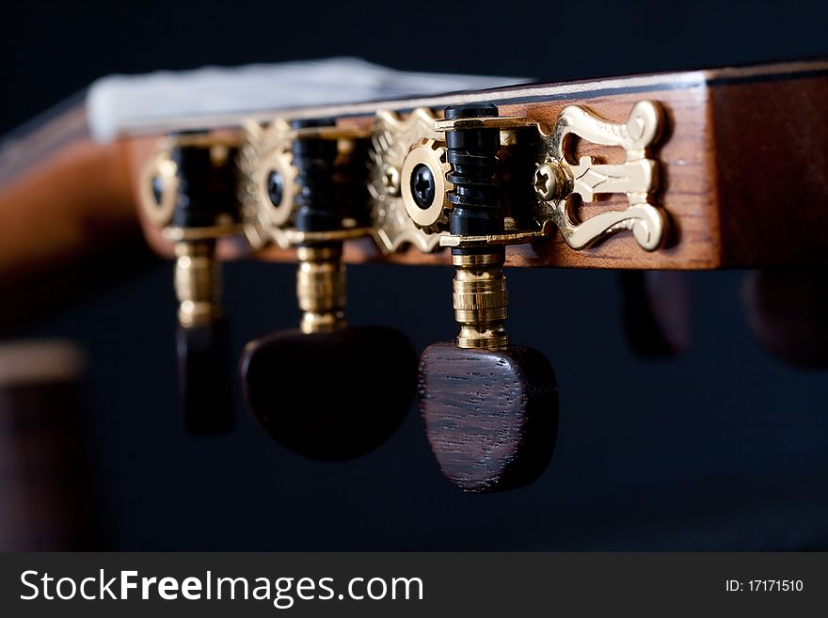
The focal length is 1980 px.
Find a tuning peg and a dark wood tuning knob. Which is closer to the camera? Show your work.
Tuning peg: at (482, 364), depth ≈ 25.4 cm
Dark wood tuning knob: at (329, 388), depth ≈ 29.5 cm
Depths: 25.4 < 29.5
Closer: tuning peg
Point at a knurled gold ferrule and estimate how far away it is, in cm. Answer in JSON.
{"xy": [480, 300], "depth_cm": 25.4}
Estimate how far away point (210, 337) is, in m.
0.326
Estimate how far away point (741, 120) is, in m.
0.232
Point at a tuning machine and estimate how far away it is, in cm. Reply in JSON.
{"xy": [323, 354], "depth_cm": 29.4}
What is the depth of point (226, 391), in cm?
33.0
